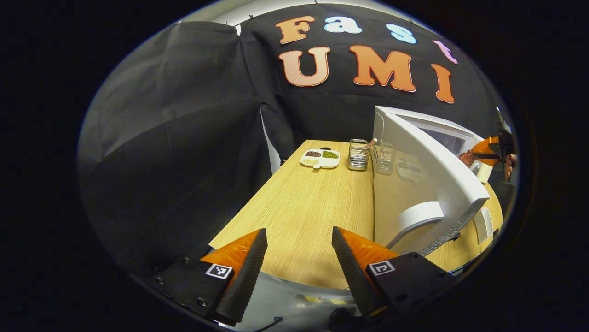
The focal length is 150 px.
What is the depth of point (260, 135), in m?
1.03
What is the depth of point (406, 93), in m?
0.53
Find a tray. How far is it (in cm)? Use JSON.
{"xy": [328, 163], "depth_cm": 59.1}
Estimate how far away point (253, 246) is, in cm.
10.3
